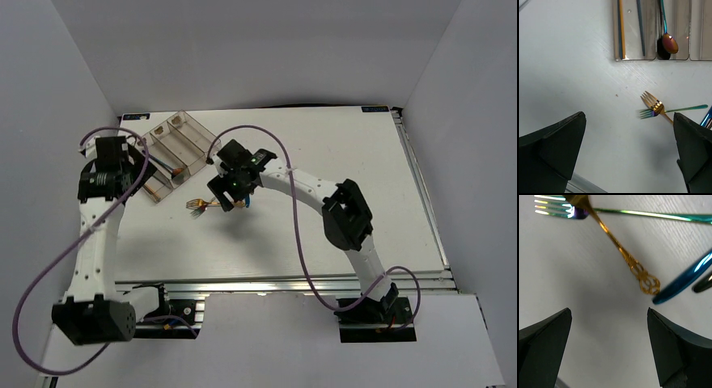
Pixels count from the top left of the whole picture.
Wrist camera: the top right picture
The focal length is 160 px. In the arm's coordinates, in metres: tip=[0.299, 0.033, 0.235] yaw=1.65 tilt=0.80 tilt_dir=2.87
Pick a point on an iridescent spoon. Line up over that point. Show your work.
Iridescent spoon: pixel (669, 43)
Where the gripper would land: (600, 92)
Gap right in the picture: about 0.157 m
Gap up in the picture: about 0.111 m
Picture right, in the arm's axes = (cos(yaw), sin(yaw)) = (cos(1.65), sin(1.65)) = (-0.079, 0.997)
Picture up, in the arm's axes = (-sin(yaw), cos(yaw)) = (-0.997, -0.079)
Move = gap right * picture right + gap up * picture up = 0.157 * (-0.079, 0.997) + 0.111 * (-0.997, -0.079) = (-0.123, 0.148) m
New position = tip + move = (0.299, 0.033) + (-0.123, 0.148) = (0.176, 0.181) m
Distance to move = sqrt((-0.123)^2 + 0.148^2) = 0.192 m
Already lined up (within 0.02 m)? 0.192 >= 0.02, so no
